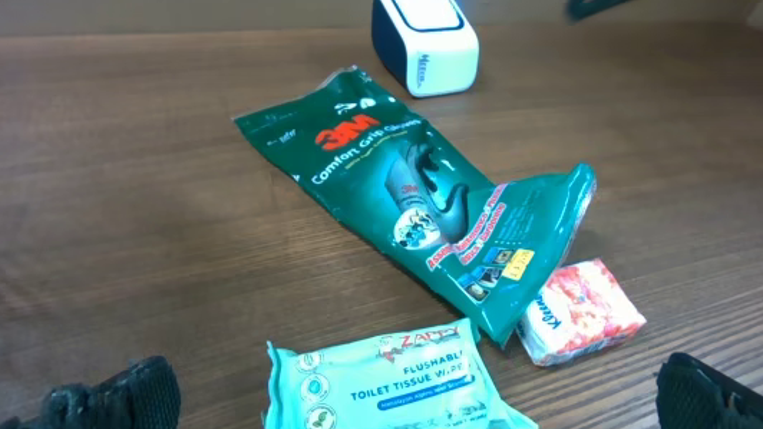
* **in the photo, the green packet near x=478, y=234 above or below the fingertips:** Above.
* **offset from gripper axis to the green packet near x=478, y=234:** Right by 4 centimeters; down by 8 centimeters.
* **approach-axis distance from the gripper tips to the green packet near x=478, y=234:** 21 centimeters.
